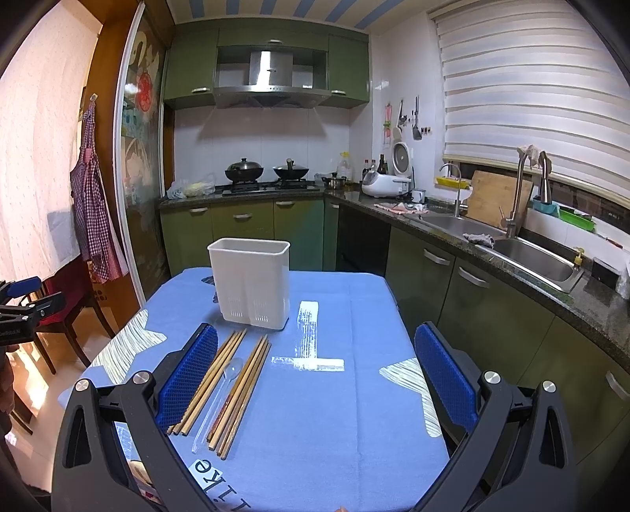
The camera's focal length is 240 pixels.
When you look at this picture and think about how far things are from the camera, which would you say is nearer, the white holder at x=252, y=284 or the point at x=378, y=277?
The white holder at x=252, y=284.
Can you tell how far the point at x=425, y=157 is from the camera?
144.3 centimetres.
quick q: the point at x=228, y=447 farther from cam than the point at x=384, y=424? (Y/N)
N.
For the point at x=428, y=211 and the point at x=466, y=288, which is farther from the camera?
The point at x=428, y=211.
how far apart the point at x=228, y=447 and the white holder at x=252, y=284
26.9 centimetres.
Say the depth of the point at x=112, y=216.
93.3 centimetres.
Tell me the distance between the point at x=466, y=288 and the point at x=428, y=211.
61.7 centimetres.
